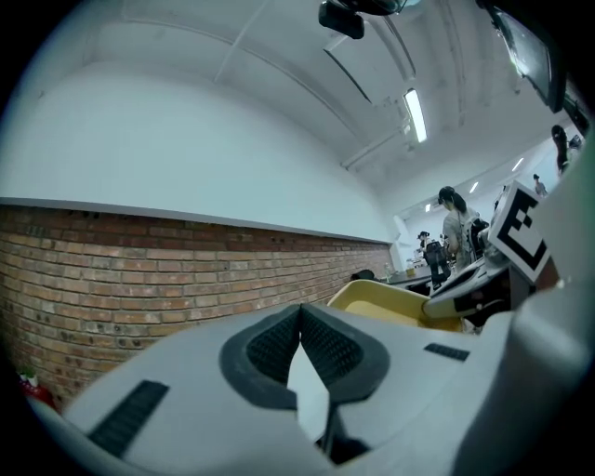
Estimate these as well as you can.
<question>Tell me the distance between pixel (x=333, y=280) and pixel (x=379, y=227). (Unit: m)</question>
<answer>about 1.913 m</answer>
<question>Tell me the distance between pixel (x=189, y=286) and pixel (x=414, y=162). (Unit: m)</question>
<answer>about 4.620 m</answer>
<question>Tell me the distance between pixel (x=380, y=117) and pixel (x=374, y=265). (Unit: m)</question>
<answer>about 2.531 m</answer>
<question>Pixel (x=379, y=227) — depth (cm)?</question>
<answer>about 255.6 cm</answer>
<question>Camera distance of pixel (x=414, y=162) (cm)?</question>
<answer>about 272.4 cm</answer>
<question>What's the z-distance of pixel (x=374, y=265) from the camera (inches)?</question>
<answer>about 81.4 in</answer>
